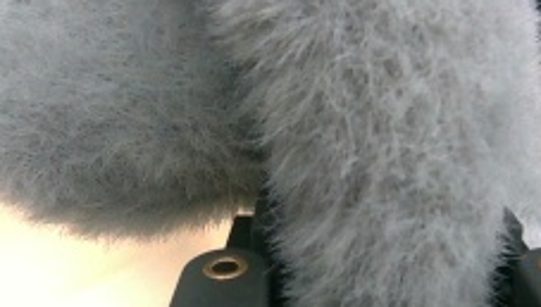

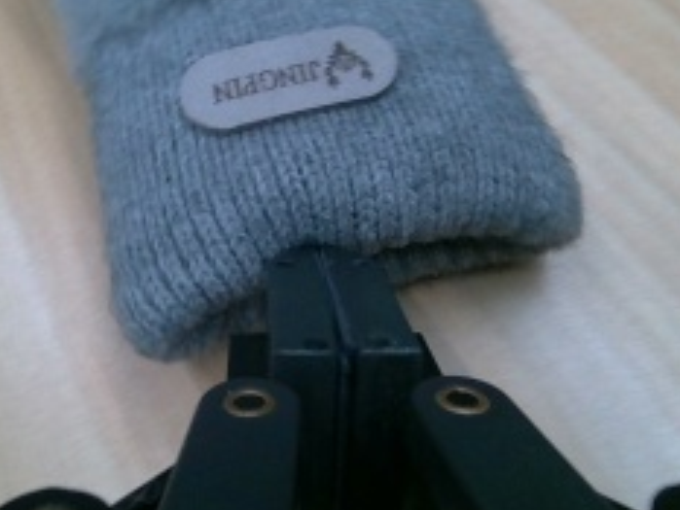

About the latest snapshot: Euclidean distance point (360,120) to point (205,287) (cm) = 5
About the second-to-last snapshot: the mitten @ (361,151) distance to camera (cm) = 8
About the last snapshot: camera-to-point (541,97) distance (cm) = 15
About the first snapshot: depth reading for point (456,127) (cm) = 8
